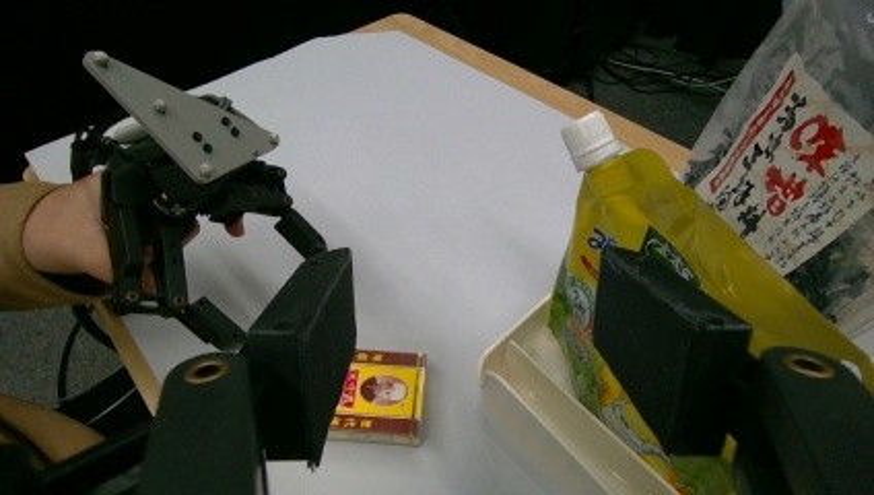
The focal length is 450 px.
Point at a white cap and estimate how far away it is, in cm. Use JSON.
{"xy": [592, 145], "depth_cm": 19.3}
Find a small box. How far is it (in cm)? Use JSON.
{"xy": [380, 407], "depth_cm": 30.2}
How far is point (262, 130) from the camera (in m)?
0.258
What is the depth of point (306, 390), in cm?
6.9
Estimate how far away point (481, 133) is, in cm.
52.9
